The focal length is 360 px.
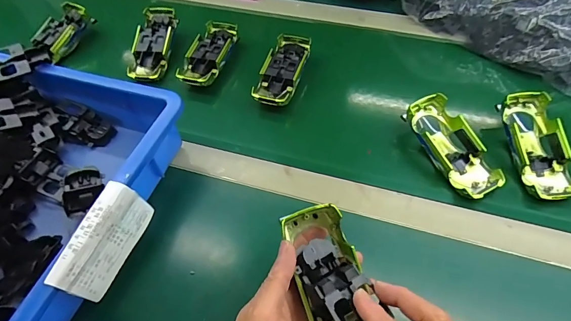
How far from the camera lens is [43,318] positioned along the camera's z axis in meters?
0.289

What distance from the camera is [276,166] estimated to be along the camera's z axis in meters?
0.438

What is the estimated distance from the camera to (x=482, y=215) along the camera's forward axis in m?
0.395

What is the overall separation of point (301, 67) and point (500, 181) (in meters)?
0.291

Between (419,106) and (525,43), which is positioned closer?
(419,106)

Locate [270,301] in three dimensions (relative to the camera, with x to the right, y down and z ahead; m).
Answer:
(-0.011, 0.102, 0.260)

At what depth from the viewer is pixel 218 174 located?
1.438 feet

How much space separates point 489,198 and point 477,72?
10.46 inches

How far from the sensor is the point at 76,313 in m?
0.345

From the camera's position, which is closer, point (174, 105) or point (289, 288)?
point (289, 288)

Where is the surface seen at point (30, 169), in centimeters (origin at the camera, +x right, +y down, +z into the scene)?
(-29.0, 1.1, 40.9)

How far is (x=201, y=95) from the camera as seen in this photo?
1.826 feet

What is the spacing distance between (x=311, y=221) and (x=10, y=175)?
0.332 m

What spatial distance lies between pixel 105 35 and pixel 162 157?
14.19 inches

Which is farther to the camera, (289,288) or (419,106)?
(419,106)

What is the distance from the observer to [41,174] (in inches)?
16.39

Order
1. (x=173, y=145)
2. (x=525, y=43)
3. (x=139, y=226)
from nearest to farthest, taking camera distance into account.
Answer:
(x=139, y=226)
(x=173, y=145)
(x=525, y=43)

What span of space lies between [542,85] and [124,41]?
2.276 feet

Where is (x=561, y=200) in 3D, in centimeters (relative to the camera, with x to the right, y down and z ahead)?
(31.0, 4.5, 40.3)

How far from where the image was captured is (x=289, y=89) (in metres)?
0.506

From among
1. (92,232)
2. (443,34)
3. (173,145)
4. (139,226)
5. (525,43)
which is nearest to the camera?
(92,232)

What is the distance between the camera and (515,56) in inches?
20.67

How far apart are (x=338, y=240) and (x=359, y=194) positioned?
0.384 ft
